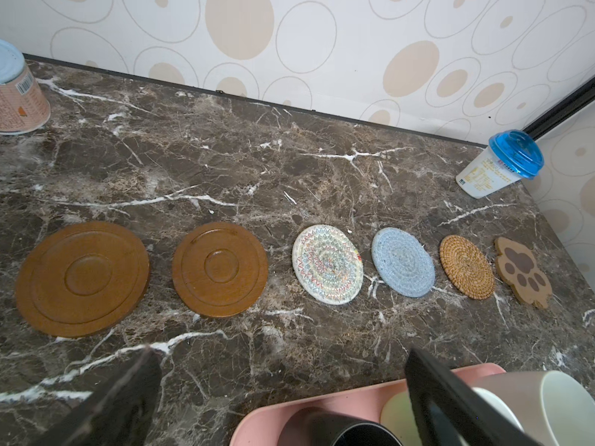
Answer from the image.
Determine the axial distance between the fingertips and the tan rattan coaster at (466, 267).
Approx. 28.0 cm
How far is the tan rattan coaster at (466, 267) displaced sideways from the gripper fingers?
30.8 cm right
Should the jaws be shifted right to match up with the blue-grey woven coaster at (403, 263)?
Yes
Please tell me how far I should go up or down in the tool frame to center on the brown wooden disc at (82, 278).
7.0 cm down
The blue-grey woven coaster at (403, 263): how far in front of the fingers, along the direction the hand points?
Approx. 25.1 cm
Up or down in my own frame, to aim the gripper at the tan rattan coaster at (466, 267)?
Down
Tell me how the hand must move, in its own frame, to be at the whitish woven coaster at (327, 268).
6.0 cm right, 11.5 cm down, 21.3 cm forward
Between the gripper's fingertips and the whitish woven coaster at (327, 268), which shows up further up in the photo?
The whitish woven coaster at (327, 268)
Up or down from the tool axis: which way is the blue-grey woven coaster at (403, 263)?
Down
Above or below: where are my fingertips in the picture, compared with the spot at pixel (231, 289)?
Below
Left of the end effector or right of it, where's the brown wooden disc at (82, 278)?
Left
